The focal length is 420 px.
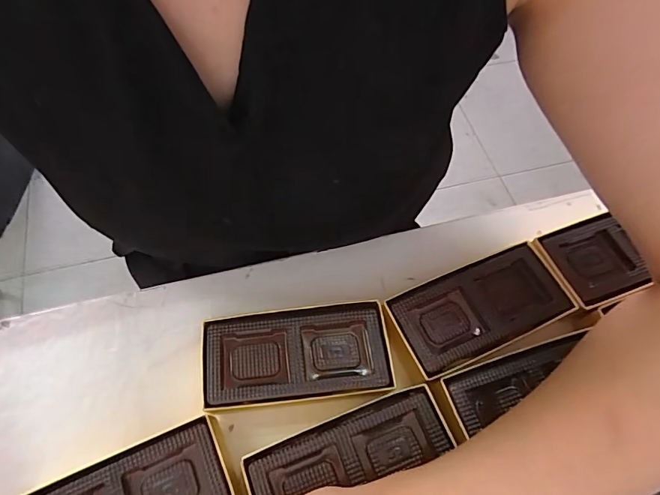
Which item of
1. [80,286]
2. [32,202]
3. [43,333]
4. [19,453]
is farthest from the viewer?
[32,202]

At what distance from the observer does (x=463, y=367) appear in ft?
0.870

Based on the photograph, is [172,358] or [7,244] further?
[7,244]

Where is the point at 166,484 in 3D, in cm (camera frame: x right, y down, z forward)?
(-9.1, 13.2, 23.0)

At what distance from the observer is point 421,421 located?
0.245 metres

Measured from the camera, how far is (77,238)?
109.6 cm

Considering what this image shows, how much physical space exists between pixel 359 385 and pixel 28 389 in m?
0.218

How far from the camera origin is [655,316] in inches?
8.00

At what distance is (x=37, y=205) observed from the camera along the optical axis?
3.808ft

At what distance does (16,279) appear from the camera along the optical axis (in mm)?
1039

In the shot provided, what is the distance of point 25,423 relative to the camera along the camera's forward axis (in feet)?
0.852

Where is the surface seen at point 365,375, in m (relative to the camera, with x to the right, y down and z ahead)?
(0.021, 0.078, 0.259)

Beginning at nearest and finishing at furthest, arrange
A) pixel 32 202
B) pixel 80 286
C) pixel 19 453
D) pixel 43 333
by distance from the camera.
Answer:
pixel 19 453, pixel 43 333, pixel 80 286, pixel 32 202

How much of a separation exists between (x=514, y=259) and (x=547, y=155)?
1.003 m

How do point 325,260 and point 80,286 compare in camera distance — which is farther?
point 80,286

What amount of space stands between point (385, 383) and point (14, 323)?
0.260 meters

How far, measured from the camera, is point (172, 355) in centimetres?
28.5

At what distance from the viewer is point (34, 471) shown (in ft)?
0.810

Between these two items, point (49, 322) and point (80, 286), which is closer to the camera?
point (49, 322)

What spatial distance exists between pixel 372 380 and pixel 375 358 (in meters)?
0.013

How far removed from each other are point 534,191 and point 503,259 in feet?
3.538

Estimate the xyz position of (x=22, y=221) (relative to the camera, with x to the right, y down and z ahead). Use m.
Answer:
(-0.857, -0.071, 1.133)

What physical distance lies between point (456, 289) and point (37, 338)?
0.290 meters
